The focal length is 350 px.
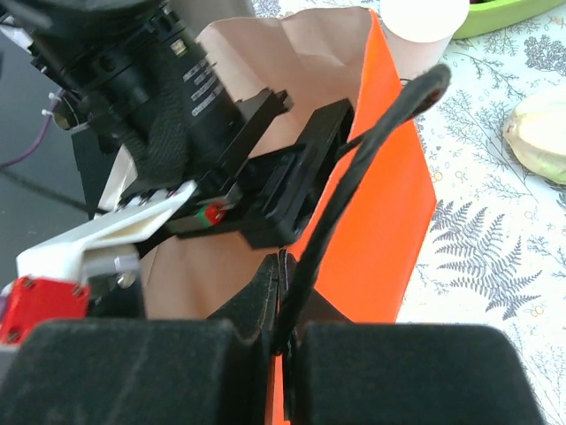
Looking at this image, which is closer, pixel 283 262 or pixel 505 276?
pixel 283 262

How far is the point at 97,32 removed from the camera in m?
0.117

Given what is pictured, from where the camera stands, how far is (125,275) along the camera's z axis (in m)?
0.120

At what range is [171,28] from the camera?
0.459ft

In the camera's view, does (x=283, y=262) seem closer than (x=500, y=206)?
Yes

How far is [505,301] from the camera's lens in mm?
380

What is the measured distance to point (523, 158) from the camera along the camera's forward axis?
37.7 centimetres

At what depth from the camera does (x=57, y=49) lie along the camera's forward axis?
0.130 meters

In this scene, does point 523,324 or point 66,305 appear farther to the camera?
point 523,324

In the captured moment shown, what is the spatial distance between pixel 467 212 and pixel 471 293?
9.3cm

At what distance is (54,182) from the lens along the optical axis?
0.513m

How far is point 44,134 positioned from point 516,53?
685mm

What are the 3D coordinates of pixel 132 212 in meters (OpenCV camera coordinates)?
(-0.059, -0.001, 0.136)

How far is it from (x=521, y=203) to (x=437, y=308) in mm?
159

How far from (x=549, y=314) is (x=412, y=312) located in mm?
142

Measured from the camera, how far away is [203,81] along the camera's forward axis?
15.1 centimetres

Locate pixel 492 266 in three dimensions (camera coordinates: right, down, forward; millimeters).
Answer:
(237, 57, 390)
